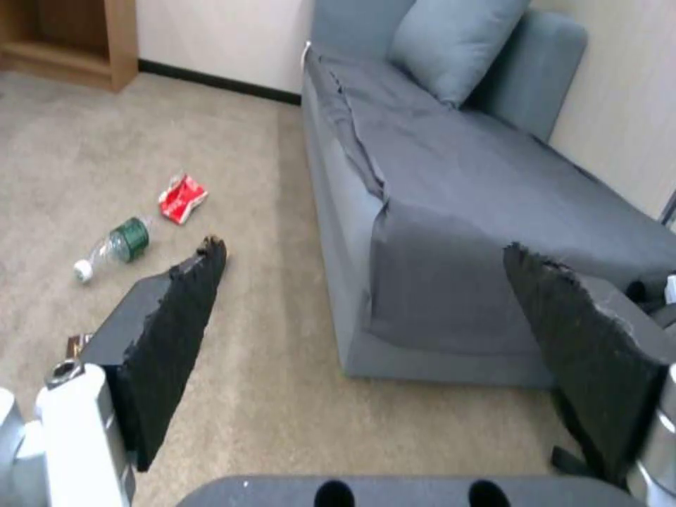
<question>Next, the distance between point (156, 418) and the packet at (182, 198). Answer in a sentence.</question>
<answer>I get 38.6 in.</answer>
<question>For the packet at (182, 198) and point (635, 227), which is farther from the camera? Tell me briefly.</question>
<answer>Probably the packet at (182, 198).</answer>
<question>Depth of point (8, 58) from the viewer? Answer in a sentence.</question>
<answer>I'd say 52.3 in.</answer>
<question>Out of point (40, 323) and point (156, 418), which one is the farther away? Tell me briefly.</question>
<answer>Point (40, 323), I'd say.</answer>
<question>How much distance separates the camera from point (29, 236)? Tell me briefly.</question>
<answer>Depth: 30.0 in.</answer>
